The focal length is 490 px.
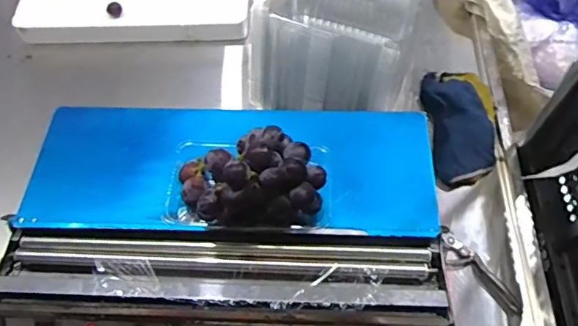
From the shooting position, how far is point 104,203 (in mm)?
586

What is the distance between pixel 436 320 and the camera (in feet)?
1.636

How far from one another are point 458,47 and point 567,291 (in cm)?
47.1

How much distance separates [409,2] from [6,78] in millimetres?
1081

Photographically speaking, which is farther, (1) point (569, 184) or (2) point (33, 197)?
(1) point (569, 184)

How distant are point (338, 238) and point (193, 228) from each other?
0.539ft

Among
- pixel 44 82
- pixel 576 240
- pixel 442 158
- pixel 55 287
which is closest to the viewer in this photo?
pixel 55 287

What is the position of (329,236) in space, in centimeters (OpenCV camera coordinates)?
(4.5, 8.0, 54.0)

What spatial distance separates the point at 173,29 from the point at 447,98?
53.1 cm

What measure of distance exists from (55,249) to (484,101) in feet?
2.245

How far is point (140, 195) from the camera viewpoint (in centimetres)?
59.1

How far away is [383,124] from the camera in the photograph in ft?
2.053

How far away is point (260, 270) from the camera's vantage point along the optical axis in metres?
0.543

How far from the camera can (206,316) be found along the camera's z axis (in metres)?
0.522

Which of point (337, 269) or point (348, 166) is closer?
point (337, 269)

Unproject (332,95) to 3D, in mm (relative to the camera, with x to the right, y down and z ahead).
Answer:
(61, -96, 693)

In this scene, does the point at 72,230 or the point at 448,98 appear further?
the point at 448,98

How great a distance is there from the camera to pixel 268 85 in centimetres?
73.6

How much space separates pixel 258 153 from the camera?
0.489 m

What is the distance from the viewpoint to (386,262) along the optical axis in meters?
0.535

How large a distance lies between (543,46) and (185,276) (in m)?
0.955

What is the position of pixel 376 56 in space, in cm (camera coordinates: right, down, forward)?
(11.1, -13.5, 62.2)

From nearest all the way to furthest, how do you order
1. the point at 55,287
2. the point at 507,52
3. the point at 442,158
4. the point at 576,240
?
the point at 55,287 < the point at 576,240 < the point at 442,158 < the point at 507,52
